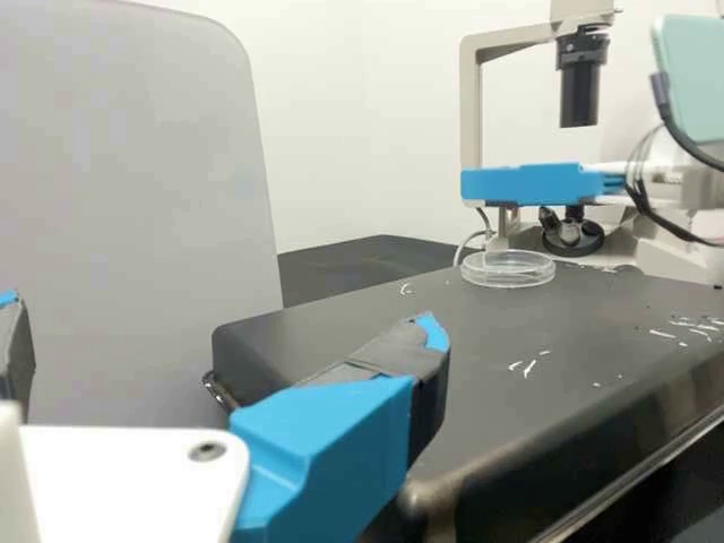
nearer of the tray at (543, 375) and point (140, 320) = The tray at (543, 375)
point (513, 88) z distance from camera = 101.9 cm
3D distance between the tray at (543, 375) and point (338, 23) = 119.5 cm
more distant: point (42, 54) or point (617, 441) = Point (42, 54)
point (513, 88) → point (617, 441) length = 92.8 cm
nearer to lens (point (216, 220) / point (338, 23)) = Point (216, 220)
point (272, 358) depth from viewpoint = 30.6 cm
